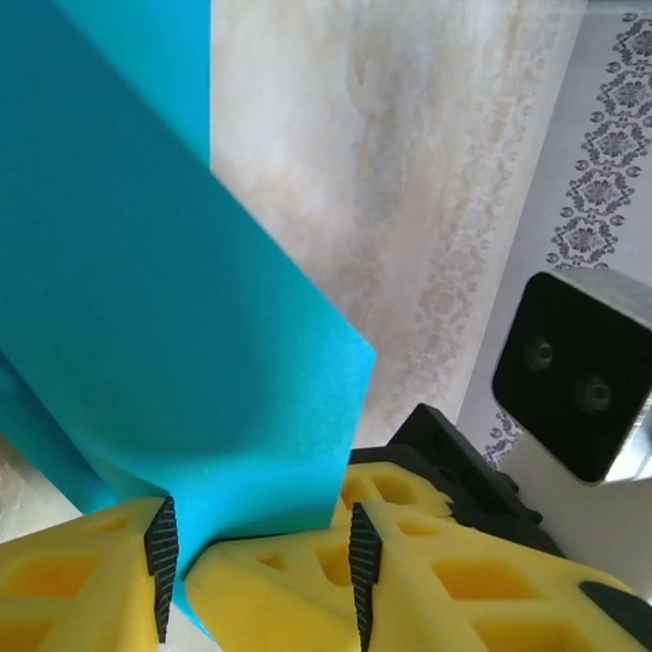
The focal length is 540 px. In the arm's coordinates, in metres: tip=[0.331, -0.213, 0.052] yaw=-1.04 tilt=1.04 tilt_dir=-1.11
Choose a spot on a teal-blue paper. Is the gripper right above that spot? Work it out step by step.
Teal-blue paper: pixel (192, 363)
Spot straight below the gripper: (200, 494)
Gap right in the image ≈ 0.000 m
Gap up in the image ≈ 0.030 m
Image right, in the arm's axes = (cos(yaw), sin(yaw)) = (cos(-1.04), sin(-1.04)) = (0.506, -0.862)
Image up, in the arm's axes = (-sin(yaw), cos(yaw)) = (0.862, 0.506)
Move = gap right × image right + gap up × image up = 0.000 × (0.506, -0.862) + 0.030 × (0.862, 0.506) = (0.026, 0.015) m
Target = tip + move = (0.331, -0.213) + (0.026, 0.015) = (0.357, -0.198) m
Length of the move = √(0.026² + 0.015²) = 0.030 m
Lined up (within 0.02 m)? 0.030 ≥ 0.02, so no
